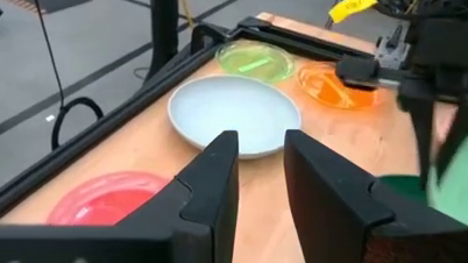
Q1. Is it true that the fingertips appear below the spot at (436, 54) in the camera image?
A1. yes

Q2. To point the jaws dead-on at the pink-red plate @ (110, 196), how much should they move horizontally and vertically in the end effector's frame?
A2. left: 14.3 cm; down: 20.8 cm

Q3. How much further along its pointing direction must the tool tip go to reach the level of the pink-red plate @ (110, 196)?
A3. 26.4 cm

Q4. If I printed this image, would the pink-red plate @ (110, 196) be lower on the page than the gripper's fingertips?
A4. yes

